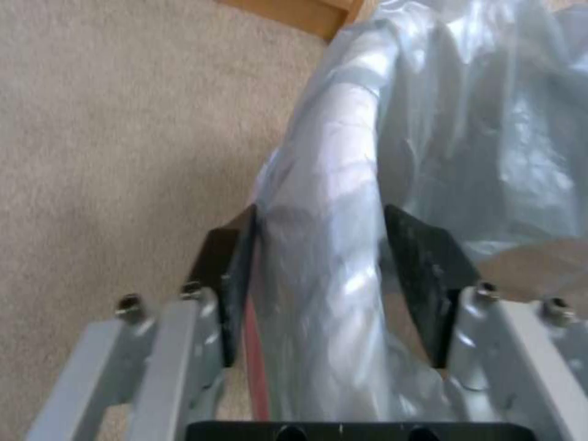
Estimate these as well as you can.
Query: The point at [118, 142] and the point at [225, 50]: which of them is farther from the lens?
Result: point at [225, 50]
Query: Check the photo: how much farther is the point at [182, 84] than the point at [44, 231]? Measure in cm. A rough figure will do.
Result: 8
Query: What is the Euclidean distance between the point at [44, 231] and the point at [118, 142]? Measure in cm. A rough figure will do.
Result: 10
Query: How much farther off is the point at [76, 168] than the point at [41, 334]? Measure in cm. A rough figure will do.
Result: 4
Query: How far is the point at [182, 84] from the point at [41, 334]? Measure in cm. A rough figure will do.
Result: 24
